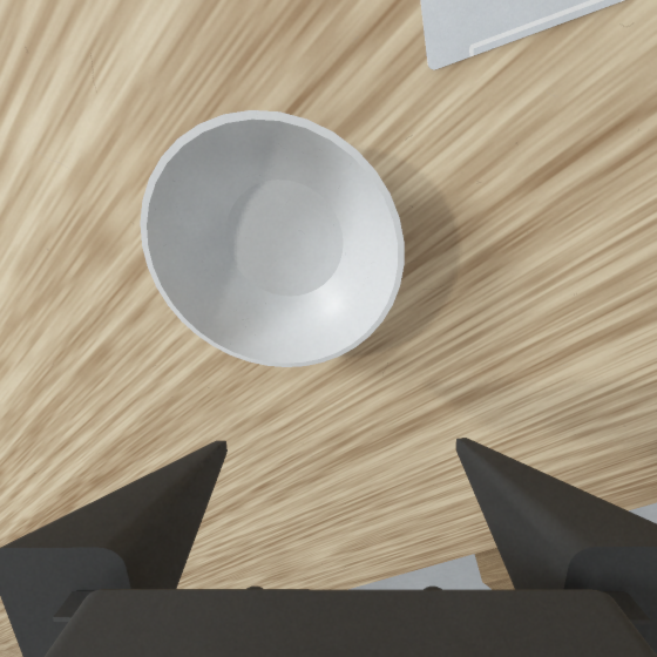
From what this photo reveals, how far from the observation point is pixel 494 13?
0.452 ft

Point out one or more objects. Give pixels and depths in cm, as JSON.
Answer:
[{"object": "bowl", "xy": [272, 238], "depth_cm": 19.2}]

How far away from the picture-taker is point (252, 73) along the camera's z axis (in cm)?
15.4

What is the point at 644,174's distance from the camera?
0.546 ft

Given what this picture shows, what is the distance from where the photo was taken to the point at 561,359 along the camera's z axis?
230 millimetres

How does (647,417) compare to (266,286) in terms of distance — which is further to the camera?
(647,417)

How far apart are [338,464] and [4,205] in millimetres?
306

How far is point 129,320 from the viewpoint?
23.6 centimetres

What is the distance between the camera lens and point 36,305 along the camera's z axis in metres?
0.234

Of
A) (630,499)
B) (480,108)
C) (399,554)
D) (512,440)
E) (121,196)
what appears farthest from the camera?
(399,554)

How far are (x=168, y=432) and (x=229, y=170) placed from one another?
23.9 centimetres

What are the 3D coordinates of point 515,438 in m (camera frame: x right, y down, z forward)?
(0.156, 0.091, 0.275)

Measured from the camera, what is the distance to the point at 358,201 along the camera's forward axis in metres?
0.166

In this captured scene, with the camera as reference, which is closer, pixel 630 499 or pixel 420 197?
pixel 420 197

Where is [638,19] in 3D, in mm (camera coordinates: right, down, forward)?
(128, -128, 137)

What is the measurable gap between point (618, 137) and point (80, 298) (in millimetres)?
327

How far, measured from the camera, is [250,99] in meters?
0.160

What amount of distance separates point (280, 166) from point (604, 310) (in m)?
0.214
